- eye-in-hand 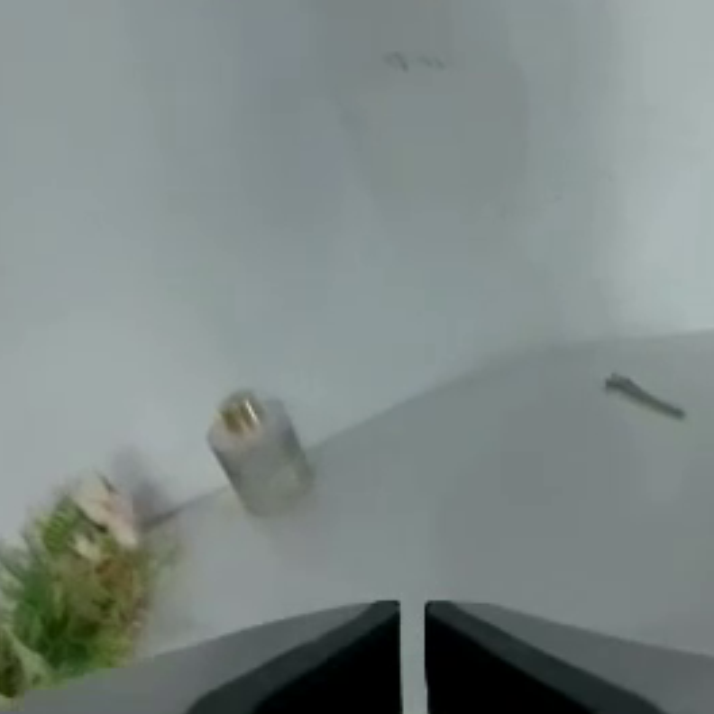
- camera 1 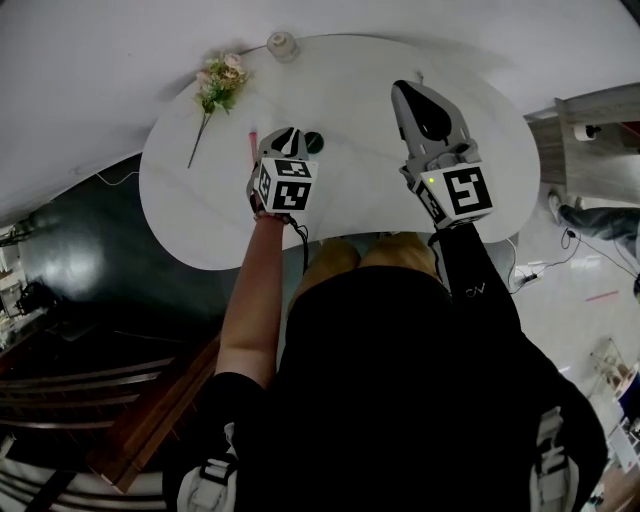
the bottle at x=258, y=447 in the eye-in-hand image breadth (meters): 0.063
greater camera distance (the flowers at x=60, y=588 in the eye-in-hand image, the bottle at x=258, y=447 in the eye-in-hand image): bottle
